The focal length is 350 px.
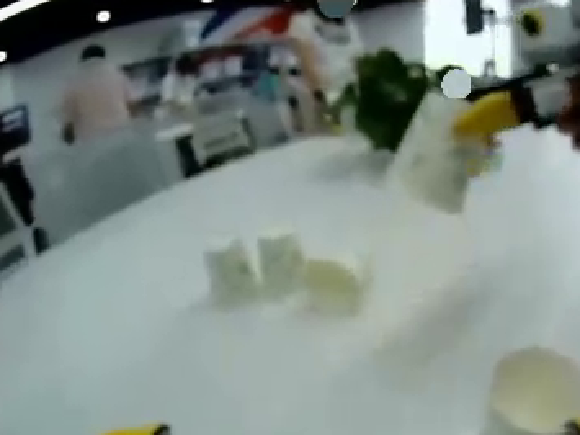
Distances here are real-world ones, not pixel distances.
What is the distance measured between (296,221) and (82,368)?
1.494 ft

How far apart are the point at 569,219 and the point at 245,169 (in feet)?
3.023

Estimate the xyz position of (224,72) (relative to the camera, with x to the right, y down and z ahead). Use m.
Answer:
(-1.068, -2.218, 4.963)

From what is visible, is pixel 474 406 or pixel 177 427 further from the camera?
pixel 177 427

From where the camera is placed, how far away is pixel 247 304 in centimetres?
44.8

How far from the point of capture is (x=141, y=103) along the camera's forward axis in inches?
175.05

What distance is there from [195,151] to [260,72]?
6.641ft

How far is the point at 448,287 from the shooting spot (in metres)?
0.402

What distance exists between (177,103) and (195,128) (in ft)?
4.450

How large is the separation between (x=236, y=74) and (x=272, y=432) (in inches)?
214.93

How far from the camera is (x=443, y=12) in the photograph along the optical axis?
184.97 inches

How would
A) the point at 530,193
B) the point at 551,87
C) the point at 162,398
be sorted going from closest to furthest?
the point at 551,87 < the point at 162,398 < the point at 530,193

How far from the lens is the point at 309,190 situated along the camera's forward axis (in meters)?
0.823

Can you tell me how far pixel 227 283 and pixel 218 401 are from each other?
0.162 m

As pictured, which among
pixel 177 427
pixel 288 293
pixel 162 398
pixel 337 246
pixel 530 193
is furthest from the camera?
pixel 530 193

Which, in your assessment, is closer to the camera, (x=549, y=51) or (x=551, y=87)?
(x=551, y=87)

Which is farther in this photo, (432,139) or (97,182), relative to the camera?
(97,182)

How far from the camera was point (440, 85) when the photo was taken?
0.711 metres

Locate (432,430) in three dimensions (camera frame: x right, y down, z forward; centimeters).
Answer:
(11.3, 17.5, 23.0)

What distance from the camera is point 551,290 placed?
34.9 cm

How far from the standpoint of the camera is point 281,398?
0.980 feet

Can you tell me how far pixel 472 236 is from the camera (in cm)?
50.6

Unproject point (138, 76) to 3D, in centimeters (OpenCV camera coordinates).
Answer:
(-222.2, -205.7, 435.0)
